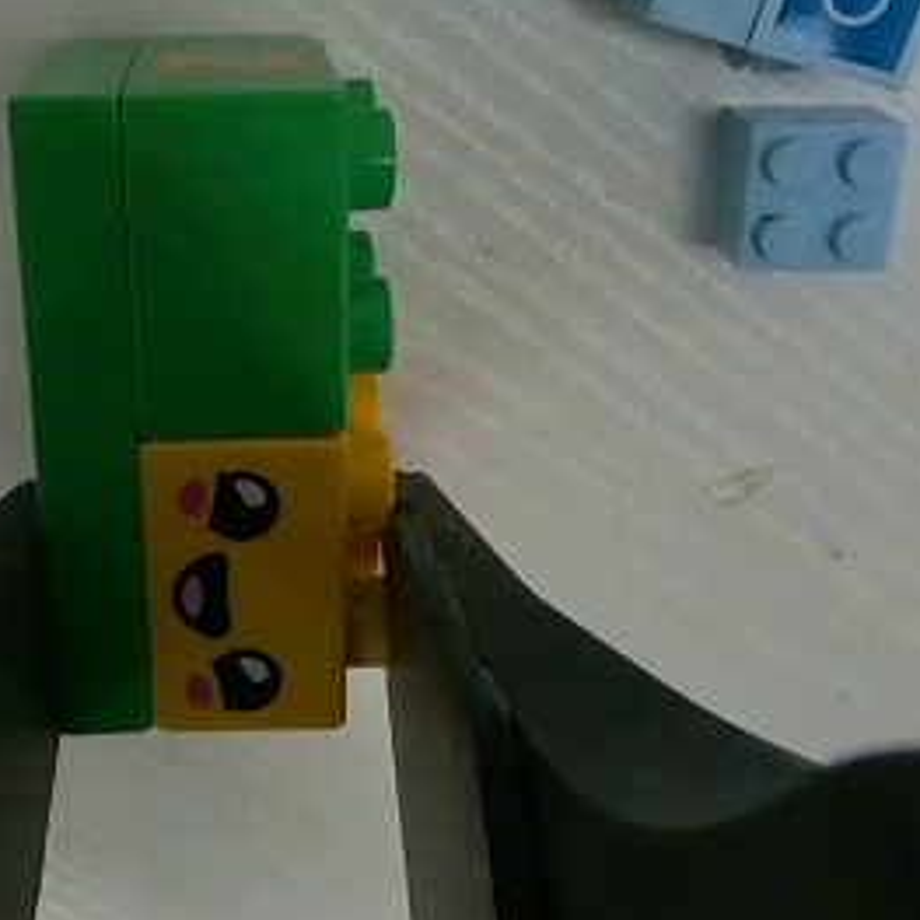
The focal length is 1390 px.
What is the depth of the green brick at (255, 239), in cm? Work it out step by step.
Real span ≈ 1.8 cm
Edge pixels: (131, 239), (348, 239)
Span in pixels = 348 - 131 = 217 px
Depth = focal length × real span / span in pixels = 1390 × 1.8 / 217 = 11.5 cm
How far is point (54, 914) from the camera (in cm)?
18.6
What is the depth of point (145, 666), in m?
0.133
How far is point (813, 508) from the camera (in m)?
0.164
